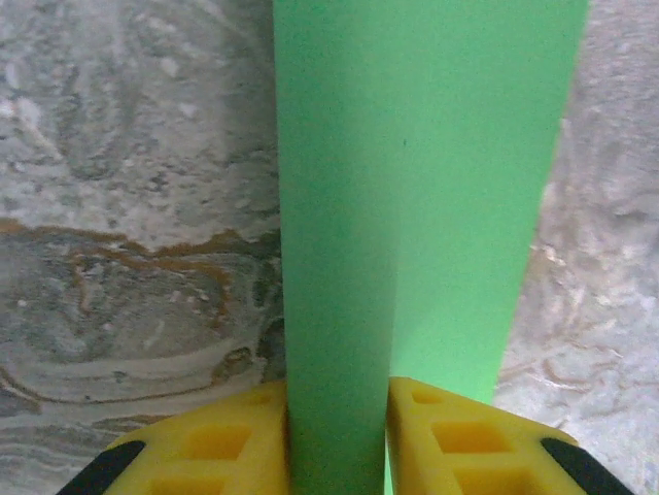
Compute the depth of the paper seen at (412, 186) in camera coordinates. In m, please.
0.089

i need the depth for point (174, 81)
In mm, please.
65

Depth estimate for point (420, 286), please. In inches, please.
4.0

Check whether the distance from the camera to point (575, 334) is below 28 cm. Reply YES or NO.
YES

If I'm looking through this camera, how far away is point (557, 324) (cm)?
15.0

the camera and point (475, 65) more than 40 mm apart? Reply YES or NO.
YES

